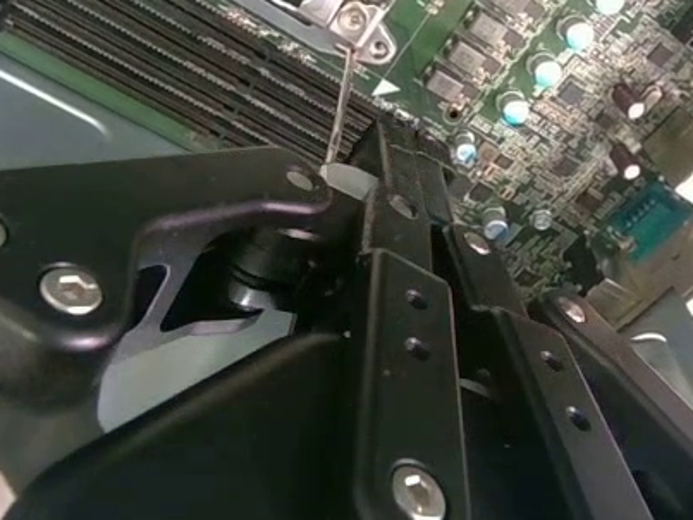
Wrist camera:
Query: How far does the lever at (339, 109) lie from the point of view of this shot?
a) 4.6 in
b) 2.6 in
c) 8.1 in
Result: c) 8.1 in
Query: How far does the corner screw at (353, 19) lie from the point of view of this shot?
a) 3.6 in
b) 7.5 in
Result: b) 7.5 in
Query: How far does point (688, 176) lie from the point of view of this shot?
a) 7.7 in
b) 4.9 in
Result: a) 7.7 in
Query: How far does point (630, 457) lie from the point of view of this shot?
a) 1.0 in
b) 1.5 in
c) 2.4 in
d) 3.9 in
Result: d) 3.9 in
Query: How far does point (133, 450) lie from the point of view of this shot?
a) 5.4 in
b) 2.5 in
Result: b) 2.5 in
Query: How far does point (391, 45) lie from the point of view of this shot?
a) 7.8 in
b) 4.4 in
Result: a) 7.8 in
